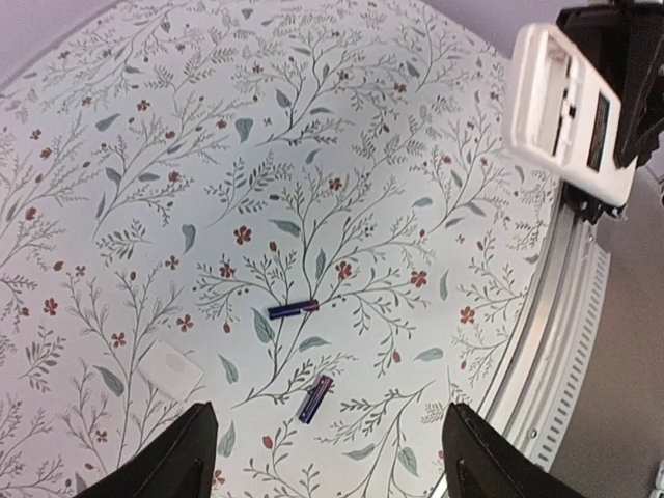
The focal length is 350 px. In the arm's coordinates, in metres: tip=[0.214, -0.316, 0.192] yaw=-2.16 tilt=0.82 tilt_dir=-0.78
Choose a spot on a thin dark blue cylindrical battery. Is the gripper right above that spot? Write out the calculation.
Thin dark blue cylindrical battery: pixel (316, 394)
Going straight down, the gripper lands at: (282, 391)
Gap right in the image ≈ 0.028 m
Gap up in the image ≈ -0.002 m
Image right, in the arm's axes = (cos(yaw), sin(yaw)) = (cos(-2.16), sin(-2.16)) = (-0.556, -0.831)
Image up, in the arm's axes = (-sin(yaw), cos(yaw)) = (0.831, -0.556)
Move = gap right · image right + gap up · image up = 0.028 · (-0.556, -0.831) + (-0.002) · (0.831, -0.556) = (-0.017, -0.022) m
Target = tip + move = (0.214, -0.316) + (-0.017, -0.022) = (0.197, -0.338) m
Distance to move = √((-0.017)² + (-0.022)²) = 0.028 m
Lined up (within 0.02 m)? 0.028 ≥ 0.02, so no
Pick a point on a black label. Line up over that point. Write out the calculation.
Black label: pixel (596, 150)
Going straight down, the gripper lands at: (282, 391)
Gap right in the image ≈ 0.121 m
Gap up in the image ≈ 0.102 m
Image right, in the arm's axes = (cos(yaw), sin(yaw)) = (cos(-2.16), sin(-2.16)) = (-0.556, -0.831)
Image up, in the arm's axes = (-sin(yaw), cos(yaw)) = (0.831, -0.556)
Move = gap right · image right + gap up · image up = 0.121 · (-0.556, -0.831) + 0.102 · (0.831, -0.556) = (0.017, -0.157) m
Target = tip + move = (0.214, -0.316) + (0.017, -0.157) = (0.231, -0.473) m
Distance to move = √(0.017² + (-0.157)²) = 0.158 m
Already lined up (within 0.02 m)? 0.158 ≥ 0.02, so no
